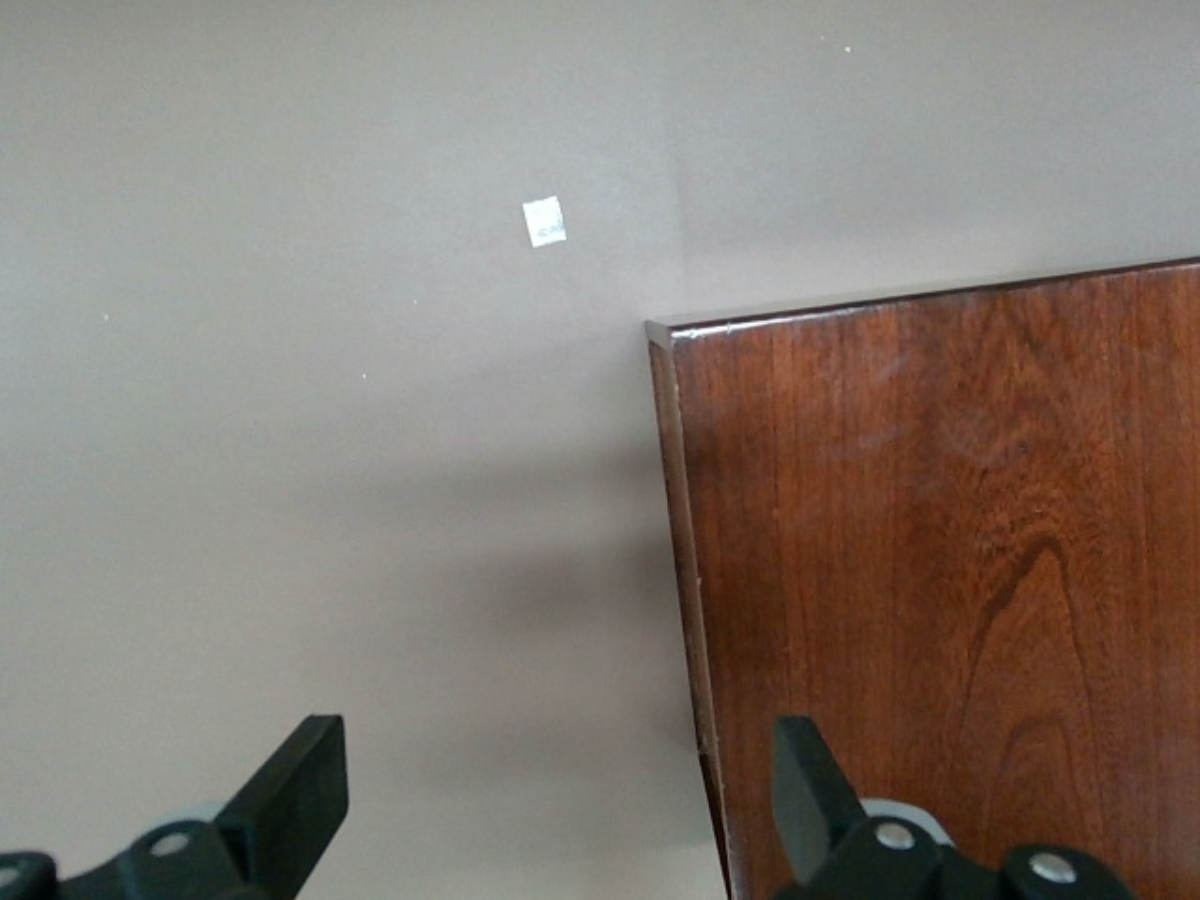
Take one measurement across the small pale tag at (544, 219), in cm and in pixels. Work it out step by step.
Real size ≈ 3.1 cm
Opposite edges: (539, 199), (550, 244)
Size in pixels = √((550 - 539)² + (244 - 199)²) = 46 px
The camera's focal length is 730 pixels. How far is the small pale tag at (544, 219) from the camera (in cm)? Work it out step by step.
Distance = focal length × real size / size in pixels = 730 × 3.1 / 46 = 49.2 cm
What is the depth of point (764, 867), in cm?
35.5
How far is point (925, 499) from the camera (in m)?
0.32
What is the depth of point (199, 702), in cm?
56.4
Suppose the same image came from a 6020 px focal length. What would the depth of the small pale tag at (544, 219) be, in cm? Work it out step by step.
Distance = focal length × real size / size in pixels = 6020 × 3.1 / 46 = 405.7 cm
